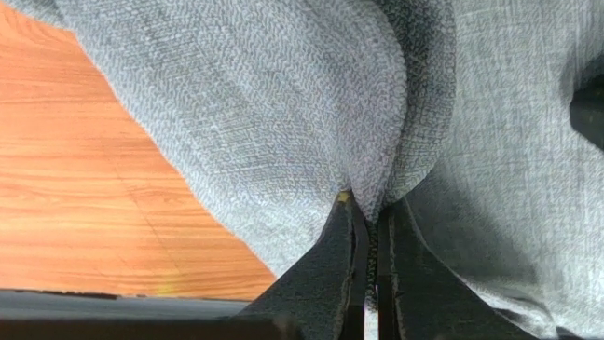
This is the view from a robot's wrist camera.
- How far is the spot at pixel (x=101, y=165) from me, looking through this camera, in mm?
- 231 mm
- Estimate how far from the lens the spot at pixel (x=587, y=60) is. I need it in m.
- 0.140 m
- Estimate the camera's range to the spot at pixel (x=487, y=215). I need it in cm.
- 18.9 cm
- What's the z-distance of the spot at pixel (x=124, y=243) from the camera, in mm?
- 276 mm
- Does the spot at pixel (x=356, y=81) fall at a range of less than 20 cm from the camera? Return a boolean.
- true
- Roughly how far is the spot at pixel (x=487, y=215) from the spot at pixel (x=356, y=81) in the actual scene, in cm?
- 8.2 cm
